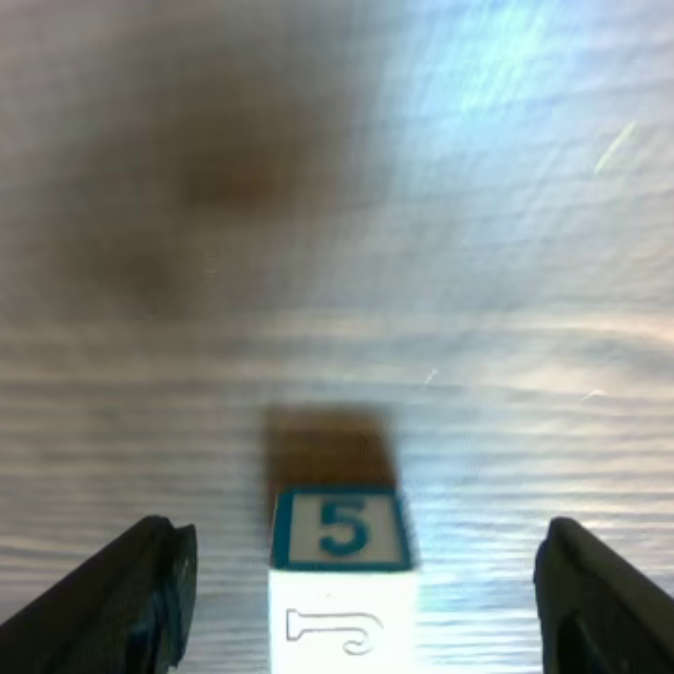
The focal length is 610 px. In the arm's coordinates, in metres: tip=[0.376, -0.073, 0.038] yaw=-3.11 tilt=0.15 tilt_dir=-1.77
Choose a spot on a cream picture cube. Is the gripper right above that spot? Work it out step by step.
Cream picture cube: pixel (339, 573)
Where the gripper would land: (333, 422)
Offset right in the picture: about 0.000 m
Offset up in the picture: about -0.017 m
Picture right, in the arm's axes = (cos(yaw), sin(yaw)) = (cos(-3.11), sin(-3.11)) = (-1.000, -0.032)
Picture up, in the arm's axes = (-sin(yaw), cos(yaw)) = (0.032, -1.000)
Move = offset right * picture right + offset up * picture up = 0.000 * (-1.000, -0.032) + (-0.017) * (0.032, -1.000) = (-0.001, 0.017) m
Target = tip + move = (0.376, -0.073) + (-0.001, 0.017) = (0.375, -0.056) m
Length of the move = sqrt((-0.001)^2 + 0.017^2) = 0.017 m
Lined up (within 0.02 m)? 0.017 < 0.02, so yes
